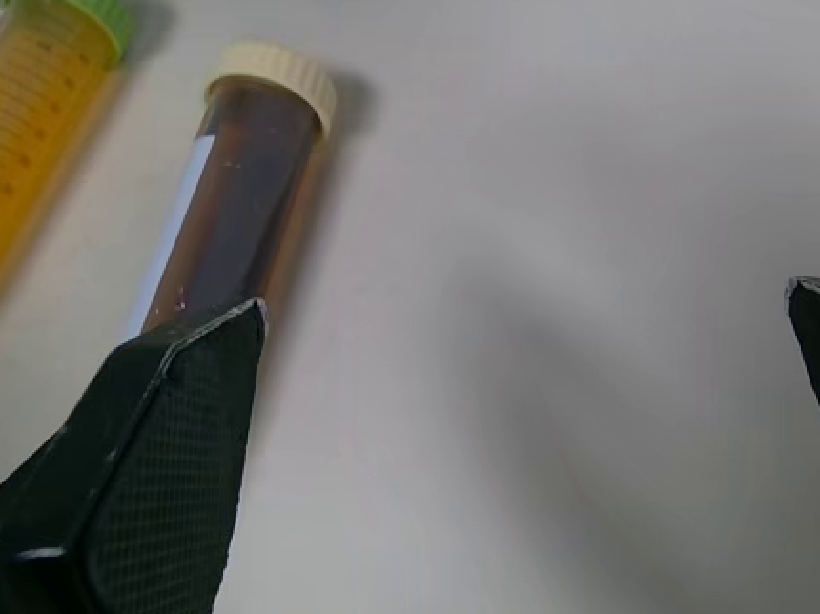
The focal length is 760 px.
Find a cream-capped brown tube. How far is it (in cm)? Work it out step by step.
Position in the image: (269, 98)
Edges: (181, 184), (286, 218)
Span in the image = √((286 − 181)² + (218 − 184)²) = 110 px
Physical span ≈ 2.6 cm
Depth = focal length × physical span ÷ span in the image = 760 × 2.6 ÷ 110 = 18.0 cm
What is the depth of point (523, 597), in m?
0.147
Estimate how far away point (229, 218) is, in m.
0.175
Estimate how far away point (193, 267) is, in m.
0.169
